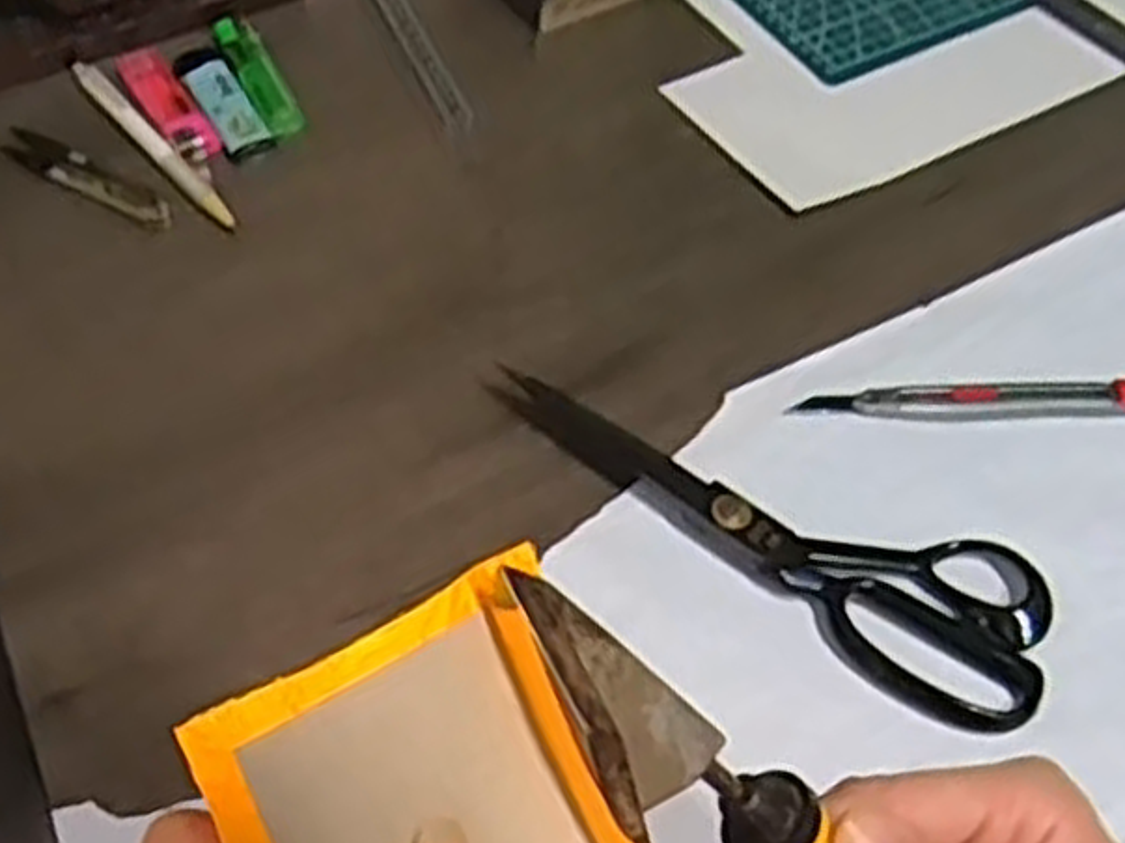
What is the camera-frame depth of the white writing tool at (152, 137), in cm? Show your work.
Opposite edges: (75, 64), (237, 229)
Physical size across the line of sight ≈ 11.1 cm
Size in the image = √((237 − 75)² + (229 − 64)²) = 231 px
Focal length ≈ 1360 px
Distance = focal length × physical size ÷ size in the image = 1360 × 11.1 ÷ 231 = 65.4 cm
